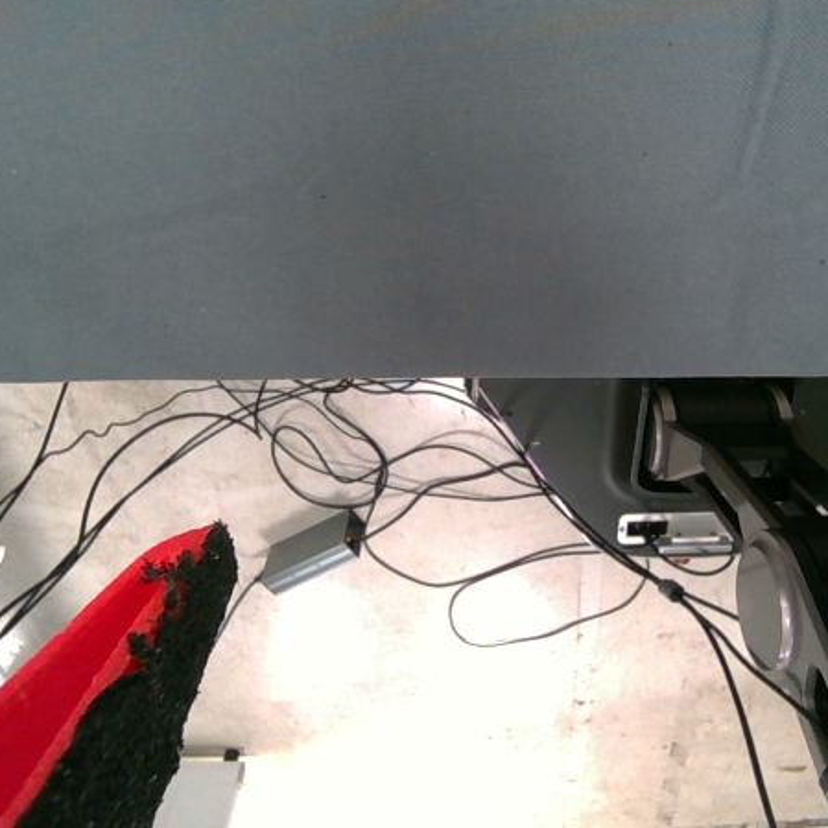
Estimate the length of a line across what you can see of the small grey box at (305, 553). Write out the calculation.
True size ~ 23.7 cm
Edges: (262, 573), (364, 528)
Size in the image = sqrt((364 - 262)**2 + (573 - 528)**2) = 111 px
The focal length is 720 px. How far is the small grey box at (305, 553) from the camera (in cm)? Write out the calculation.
Depth = focal length * true size / size in the image = 720 * 23.7 / 111 = 153.7 cm
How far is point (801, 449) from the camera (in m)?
0.808
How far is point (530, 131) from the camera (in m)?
0.209
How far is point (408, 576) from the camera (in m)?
1.585
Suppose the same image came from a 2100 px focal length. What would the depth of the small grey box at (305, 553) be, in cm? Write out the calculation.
Depth = focal length * true size / size in the image = 2100 * 23.7 / 111 = 448.4 cm
